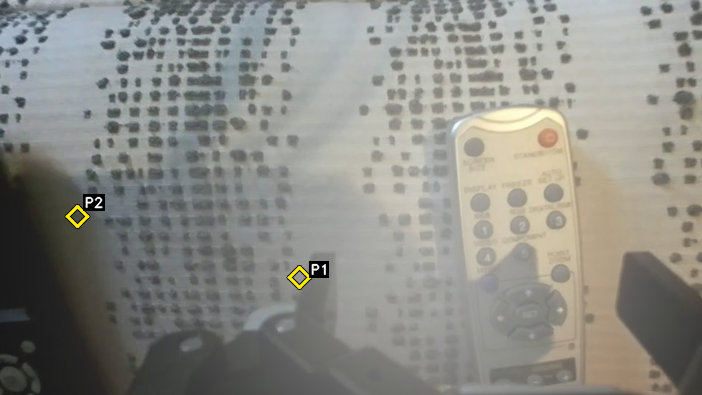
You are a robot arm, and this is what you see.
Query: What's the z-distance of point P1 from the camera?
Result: Roughly 228mm
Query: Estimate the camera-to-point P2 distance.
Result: Roughly 241mm
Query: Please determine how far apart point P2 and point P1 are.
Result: Roughly 102mm
